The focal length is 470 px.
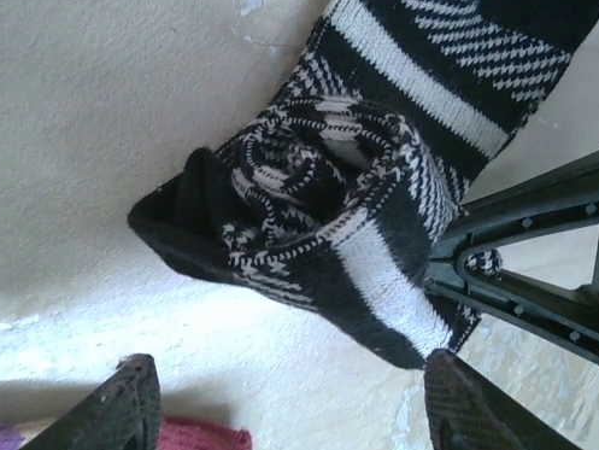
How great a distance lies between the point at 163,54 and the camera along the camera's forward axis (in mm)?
119

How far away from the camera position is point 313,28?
5.12 inches

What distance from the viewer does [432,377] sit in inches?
3.63

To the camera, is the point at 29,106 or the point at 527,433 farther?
the point at 29,106

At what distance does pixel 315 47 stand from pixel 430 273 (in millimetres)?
72

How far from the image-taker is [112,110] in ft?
0.38

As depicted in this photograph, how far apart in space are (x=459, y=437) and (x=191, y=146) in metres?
0.09

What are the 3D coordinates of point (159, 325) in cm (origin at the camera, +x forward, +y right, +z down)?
(13.6, -4.1, 2.9)

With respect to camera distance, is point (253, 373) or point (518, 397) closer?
point (253, 373)

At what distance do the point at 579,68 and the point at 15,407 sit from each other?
0.23m

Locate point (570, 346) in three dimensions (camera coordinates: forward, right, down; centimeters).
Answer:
(13.2, 7.5, 3.4)

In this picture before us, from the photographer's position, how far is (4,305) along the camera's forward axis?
11.6cm

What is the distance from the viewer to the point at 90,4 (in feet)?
0.36

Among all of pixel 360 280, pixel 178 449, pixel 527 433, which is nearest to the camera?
pixel 527 433

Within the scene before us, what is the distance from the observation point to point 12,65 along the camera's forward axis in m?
0.10

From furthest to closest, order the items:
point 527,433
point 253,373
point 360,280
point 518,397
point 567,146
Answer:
point 518,397 → point 567,146 → point 253,373 → point 360,280 → point 527,433

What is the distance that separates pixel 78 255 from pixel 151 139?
3.6 centimetres

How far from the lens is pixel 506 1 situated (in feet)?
0.46

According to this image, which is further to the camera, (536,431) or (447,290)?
(447,290)

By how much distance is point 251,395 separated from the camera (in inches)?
6.13

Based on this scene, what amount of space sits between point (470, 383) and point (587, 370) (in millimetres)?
213

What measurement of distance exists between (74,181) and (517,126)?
142 millimetres

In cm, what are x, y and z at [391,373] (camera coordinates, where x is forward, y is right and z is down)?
(18.2, 3.5, 5.7)
